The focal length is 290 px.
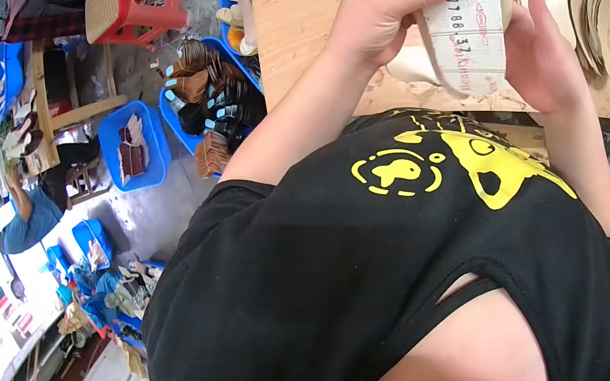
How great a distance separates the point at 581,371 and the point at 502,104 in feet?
1.939

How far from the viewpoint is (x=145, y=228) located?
2.283 metres

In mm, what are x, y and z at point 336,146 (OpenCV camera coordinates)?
(25, -35, 224)

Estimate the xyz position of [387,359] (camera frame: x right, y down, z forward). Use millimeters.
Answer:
(40, 90, 128)

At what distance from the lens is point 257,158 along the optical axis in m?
0.299

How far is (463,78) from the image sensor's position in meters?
0.212

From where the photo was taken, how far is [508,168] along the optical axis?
0.549ft

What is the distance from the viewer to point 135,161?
1.749 metres

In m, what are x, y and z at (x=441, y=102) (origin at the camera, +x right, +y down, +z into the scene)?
(0.288, -0.194, 0.545)

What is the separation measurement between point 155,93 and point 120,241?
1769 millimetres

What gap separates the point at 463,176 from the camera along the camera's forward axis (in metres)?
0.176

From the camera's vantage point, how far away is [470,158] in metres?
0.184

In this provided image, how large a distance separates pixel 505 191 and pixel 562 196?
5.6 cm

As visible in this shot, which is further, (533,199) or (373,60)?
(373,60)

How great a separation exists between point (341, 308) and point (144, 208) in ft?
8.014

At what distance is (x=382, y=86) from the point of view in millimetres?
562

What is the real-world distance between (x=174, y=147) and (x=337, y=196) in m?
1.828

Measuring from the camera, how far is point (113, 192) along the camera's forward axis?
218.4 cm

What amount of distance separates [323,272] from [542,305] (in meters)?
0.139
